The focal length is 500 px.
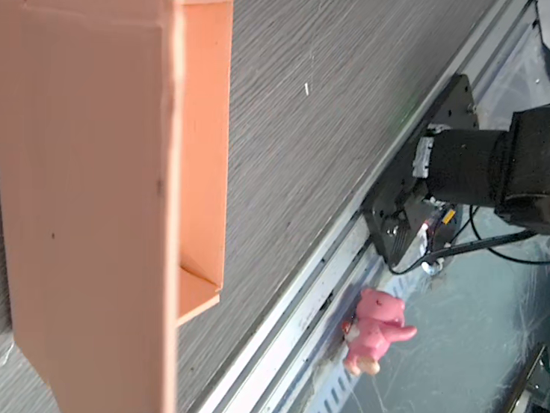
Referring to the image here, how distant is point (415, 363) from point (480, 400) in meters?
0.178

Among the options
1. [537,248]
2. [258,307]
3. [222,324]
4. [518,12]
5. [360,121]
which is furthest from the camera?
[537,248]

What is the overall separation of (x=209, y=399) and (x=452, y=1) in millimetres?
421

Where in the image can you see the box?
[84,171]

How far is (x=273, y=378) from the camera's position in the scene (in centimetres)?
38.2

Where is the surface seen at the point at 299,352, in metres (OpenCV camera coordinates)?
(0.014, 0.101, 0.401)

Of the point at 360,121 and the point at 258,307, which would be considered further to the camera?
the point at 360,121

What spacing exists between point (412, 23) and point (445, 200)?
5.90 inches

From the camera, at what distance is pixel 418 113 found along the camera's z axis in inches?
19.84

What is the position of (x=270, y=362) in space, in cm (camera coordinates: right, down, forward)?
(-0.7, 10.3, 37.8)

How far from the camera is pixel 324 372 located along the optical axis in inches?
16.88

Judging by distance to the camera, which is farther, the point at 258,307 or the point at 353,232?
the point at 353,232

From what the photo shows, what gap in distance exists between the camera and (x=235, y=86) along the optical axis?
32.2 cm

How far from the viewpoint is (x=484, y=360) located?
2.196 ft

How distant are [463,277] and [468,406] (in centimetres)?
14.8

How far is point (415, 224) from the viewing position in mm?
495

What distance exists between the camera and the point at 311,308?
0.408m

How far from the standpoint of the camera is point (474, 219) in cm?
59.0
